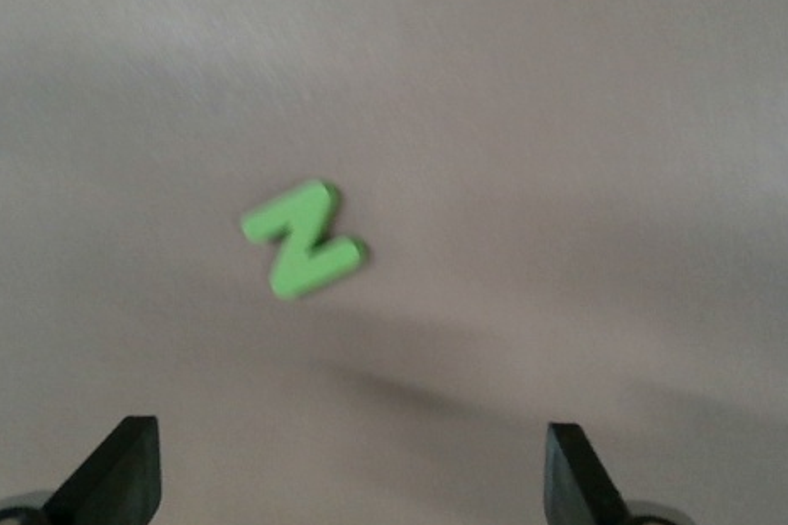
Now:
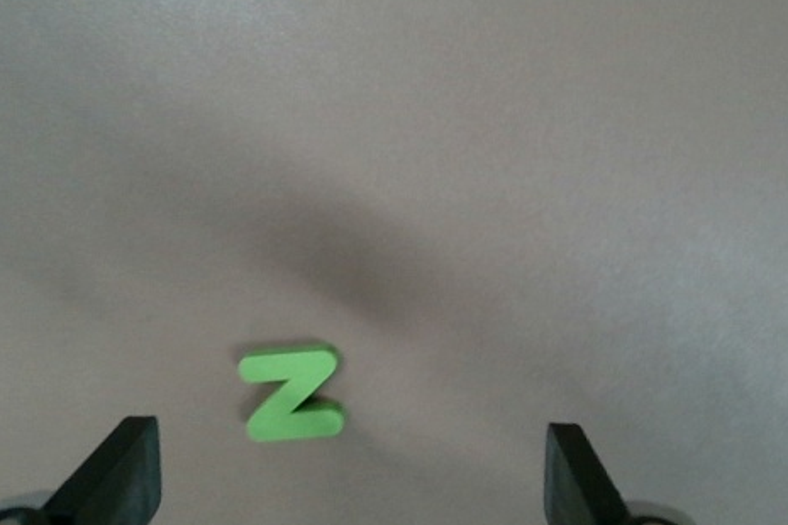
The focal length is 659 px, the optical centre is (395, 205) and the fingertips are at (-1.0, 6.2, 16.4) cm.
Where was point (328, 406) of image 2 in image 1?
[342, 240]
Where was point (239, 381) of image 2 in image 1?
[246, 244]
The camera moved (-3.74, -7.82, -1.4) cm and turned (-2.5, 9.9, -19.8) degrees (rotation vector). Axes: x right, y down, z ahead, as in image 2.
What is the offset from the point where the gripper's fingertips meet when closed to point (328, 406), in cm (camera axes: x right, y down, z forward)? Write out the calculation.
Match in image 1: (342, 240)
Lens distortion: small
Without the rotation = (342, 240) rotated by (2.5, -9.9, 19.8) degrees = (223, 172)
Disparity in y = 172 - 406 = -234 px
Pixels from centre = 172 - 205 = -33 px
Depth = (focal length * move down - pixels from centre * move ahead) / disparity = (659 * (-7.82) - (-33) * (-1.4)) / (-234) = (-5153.38 - 46.2) / (-234) = -5199.58 / (-234) = 22.2 cm
Right of the camera = (x - centre x) * depth / focal length = (328 - 395) * 22.2 / 659 = -2.3 cm
Down from the camera = (y - centre y) * depth / focal length = (406 - 205) * 22.2 / 659 = 6.8 cm
Offset = (right, down, depth) - fingertips = (-2.3, 6.8, 22.2) - (-1.0, 6.2, 16.4) = (-1.3, 0.6, 5.8) cm
If I closed now, would that point be between the fingertips? no
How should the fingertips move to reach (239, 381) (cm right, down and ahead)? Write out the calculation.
Match in image 1: (246, 244)
Lens distortion: small
Without the rotation = (246, 244) rotated by (2.5, -9.9, 19.8) degrees = (123, 141)
Disparity in y = 141 - 381 = -240 px
Pixels from centre = 141 - 205 = -64 px
Depth = (focal length * move down - pixels from centre * move ahead) / disparity = (659 * (-7.82) - (-64) * (-1.4)) / (-240) = (-5153.38 - 89.6) / (-240) = -5242.98 / (-240) = 21.8 cm
Right of the camera = (x - centre x) * depth / focal length = (239 - 395) * 21.8 / 659 = -5.2 cm
Down from the camera = (y - centre y) * depth / focal length = (381 - 205) * 21.8 / 659 = 5.8 cm
Offset = (right, down, depth) - fingertips = (-5.2, 5.8, 21.8) - (-1.0, 6.2, 16.4) = (-4.2, -0.4, 5.4) cm
If I closed now, would that point be between the fingertips? no
